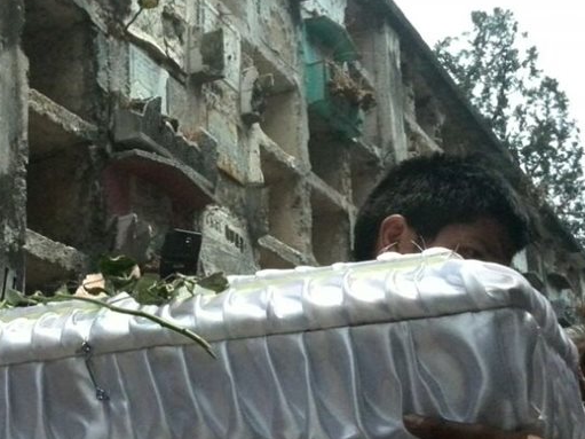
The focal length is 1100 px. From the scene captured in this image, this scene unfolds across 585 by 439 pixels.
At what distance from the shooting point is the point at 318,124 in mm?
12458

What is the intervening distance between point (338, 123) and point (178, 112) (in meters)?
3.48

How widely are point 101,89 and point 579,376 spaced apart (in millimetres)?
6830

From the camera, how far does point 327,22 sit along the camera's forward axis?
12.3 m

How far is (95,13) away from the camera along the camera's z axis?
8.18 meters

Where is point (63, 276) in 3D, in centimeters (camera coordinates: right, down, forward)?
(-152, 38, 721)

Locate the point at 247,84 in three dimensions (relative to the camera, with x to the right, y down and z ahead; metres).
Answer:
(-0.42, -1.26, 10.41)

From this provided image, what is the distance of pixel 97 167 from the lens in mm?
7757

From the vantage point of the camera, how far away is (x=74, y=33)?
813cm

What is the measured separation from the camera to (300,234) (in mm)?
11028

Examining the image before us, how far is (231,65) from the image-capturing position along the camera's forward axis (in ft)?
33.9

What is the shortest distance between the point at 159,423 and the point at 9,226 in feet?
17.4

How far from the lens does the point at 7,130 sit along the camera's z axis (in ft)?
21.7

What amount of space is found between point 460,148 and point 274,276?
15.6 meters

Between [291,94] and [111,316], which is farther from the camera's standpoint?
[291,94]

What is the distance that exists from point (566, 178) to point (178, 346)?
23631 mm

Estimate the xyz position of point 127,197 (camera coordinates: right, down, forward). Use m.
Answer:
(-1.19, -0.16, 7.92)

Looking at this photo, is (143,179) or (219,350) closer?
(219,350)

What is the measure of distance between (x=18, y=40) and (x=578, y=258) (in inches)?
594

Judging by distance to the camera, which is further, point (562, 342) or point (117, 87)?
point (117, 87)

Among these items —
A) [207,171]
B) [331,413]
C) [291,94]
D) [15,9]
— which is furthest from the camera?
[291,94]

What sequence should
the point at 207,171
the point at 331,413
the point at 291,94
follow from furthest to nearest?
the point at 291,94, the point at 207,171, the point at 331,413

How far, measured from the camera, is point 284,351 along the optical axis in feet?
4.26
